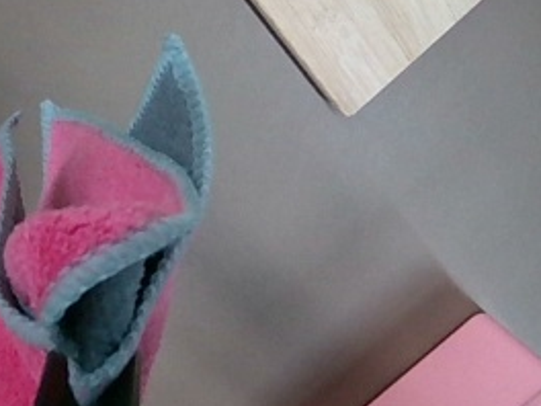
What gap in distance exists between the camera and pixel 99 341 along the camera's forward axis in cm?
14.9

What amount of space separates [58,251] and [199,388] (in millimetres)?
472

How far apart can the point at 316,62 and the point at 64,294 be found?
1.179 feet

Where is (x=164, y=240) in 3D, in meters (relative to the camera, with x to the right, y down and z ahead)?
(-0.019, 0.007, 0.143)

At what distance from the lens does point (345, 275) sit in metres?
0.604

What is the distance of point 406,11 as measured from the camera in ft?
1.600

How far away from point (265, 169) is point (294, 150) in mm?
22

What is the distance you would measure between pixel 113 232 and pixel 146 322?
0.84 inches

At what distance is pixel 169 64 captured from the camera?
5.84 inches

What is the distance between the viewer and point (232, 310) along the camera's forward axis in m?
0.572

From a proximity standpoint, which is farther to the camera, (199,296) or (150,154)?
(199,296)

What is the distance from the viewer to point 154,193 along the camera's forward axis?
0.481 ft

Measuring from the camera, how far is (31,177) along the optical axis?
0.444 metres

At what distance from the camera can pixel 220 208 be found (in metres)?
0.517

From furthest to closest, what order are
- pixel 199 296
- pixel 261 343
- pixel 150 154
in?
1. pixel 261 343
2. pixel 199 296
3. pixel 150 154

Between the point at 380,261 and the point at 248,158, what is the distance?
15.7 centimetres

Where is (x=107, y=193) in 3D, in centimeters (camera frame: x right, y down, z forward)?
(-3.2, -0.2, 15.5)

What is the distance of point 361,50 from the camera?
0.490 metres

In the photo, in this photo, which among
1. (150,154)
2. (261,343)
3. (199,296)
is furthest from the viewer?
(261,343)

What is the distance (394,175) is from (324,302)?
0.360ft

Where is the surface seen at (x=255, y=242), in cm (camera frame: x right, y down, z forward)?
(-1.2, 2.6, 54.7)

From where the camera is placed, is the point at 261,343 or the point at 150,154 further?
the point at 261,343
